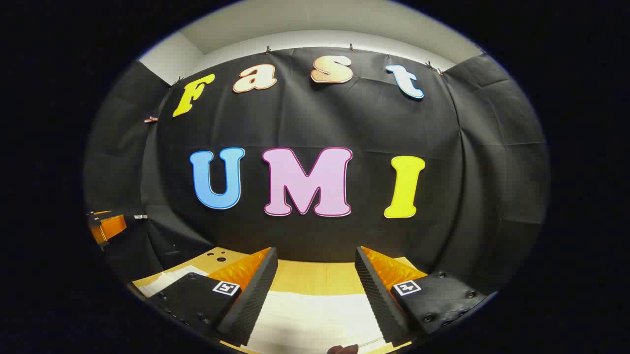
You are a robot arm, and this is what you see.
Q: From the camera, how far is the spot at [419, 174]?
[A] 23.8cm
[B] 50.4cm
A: B
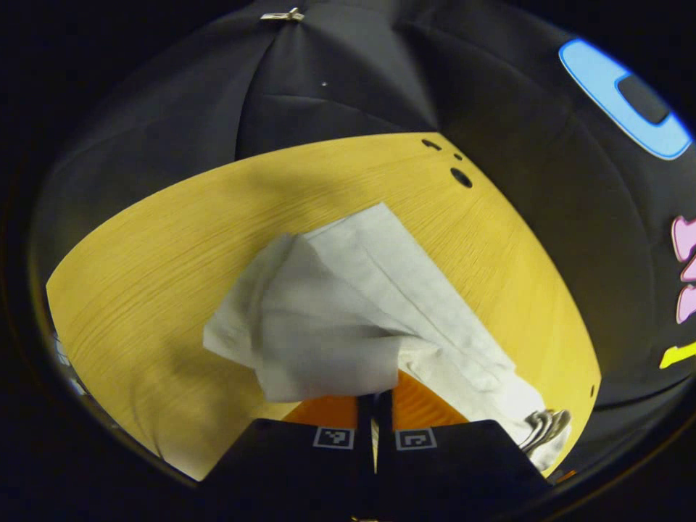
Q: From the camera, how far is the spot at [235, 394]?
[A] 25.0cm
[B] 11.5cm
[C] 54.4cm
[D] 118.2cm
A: B
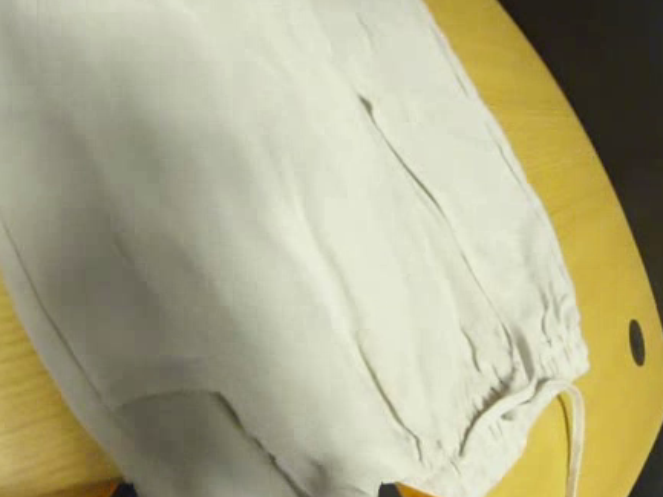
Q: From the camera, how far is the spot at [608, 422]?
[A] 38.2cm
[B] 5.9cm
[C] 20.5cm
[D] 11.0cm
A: A
